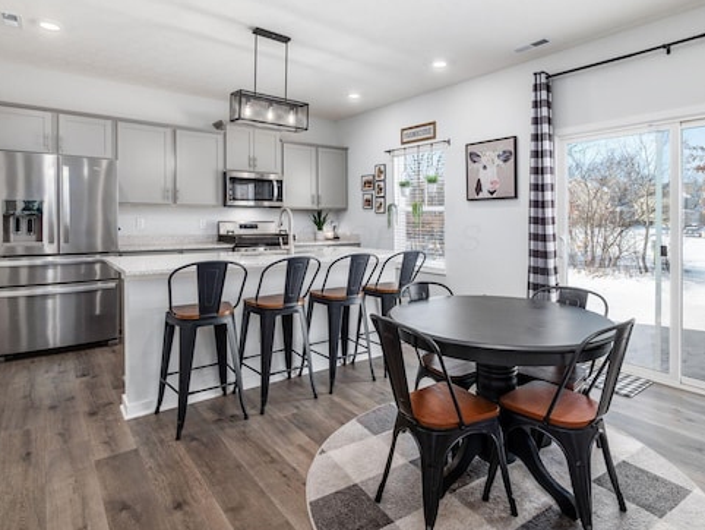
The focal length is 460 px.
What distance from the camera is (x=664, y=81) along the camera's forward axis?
10.5 ft

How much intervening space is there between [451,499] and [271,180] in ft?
15.4

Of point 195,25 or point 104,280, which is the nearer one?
point 195,25

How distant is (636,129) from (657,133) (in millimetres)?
155

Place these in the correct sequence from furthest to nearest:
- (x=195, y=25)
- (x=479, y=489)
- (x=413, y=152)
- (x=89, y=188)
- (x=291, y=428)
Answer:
(x=413, y=152) > (x=89, y=188) > (x=195, y=25) > (x=291, y=428) > (x=479, y=489)

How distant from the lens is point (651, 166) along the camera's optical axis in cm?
342

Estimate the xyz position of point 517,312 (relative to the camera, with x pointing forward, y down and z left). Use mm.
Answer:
(2405, 251, -886)

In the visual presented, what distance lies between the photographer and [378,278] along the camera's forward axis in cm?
404

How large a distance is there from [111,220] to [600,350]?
14.8 ft

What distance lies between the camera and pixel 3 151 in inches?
166

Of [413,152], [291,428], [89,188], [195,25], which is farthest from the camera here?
[413,152]

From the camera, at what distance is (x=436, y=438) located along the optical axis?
6.01ft

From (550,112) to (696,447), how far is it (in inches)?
111

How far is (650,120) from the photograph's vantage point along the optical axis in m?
3.32

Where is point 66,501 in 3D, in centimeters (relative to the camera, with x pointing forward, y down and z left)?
(224, 106, 128)

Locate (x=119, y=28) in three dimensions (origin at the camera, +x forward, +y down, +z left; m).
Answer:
(3.70, -1.90, 1.86)

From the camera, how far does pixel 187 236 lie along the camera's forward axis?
19.2 feet

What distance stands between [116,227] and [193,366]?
2183 millimetres

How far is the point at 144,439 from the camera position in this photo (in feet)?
9.21

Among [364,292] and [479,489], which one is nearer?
[479,489]

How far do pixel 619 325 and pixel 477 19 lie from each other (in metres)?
2.63

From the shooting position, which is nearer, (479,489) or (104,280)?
(479,489)

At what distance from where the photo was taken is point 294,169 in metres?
6.27
